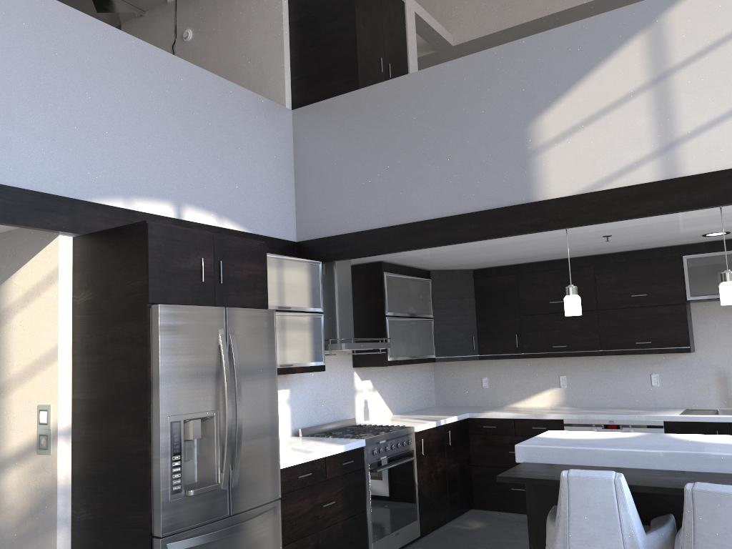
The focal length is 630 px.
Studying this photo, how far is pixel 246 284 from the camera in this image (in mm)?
3658

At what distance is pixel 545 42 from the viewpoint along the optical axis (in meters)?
4.08

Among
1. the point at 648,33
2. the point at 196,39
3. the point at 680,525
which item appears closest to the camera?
the point at 680,525

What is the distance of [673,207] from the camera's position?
358cm

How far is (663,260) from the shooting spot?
5442mm

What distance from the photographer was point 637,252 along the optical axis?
5561 mm

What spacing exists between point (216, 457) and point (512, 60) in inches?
121

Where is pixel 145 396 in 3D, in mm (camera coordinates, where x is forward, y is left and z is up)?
(3041, 1058, -538)

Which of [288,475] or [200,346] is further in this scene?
[288,475]

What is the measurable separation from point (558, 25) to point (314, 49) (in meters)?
2.63

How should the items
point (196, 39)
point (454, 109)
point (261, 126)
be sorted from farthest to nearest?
point (196, 39)
point (261, 126)
point (454, 109)

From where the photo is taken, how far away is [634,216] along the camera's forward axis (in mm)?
3690

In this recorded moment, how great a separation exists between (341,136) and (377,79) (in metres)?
0.65

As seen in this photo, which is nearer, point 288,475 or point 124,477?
point 124,477

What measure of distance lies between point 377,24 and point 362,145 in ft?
3.92

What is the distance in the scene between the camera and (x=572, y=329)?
5.82 metres

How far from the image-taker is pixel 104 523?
10.3ft

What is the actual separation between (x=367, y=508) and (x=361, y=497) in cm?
11

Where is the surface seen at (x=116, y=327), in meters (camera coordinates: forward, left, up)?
(3.19, 1.25, -0.22)

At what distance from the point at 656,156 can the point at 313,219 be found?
2.50m

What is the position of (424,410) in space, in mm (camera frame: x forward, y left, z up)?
(6399, -588, -1276)

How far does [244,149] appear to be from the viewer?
4664 millimetres
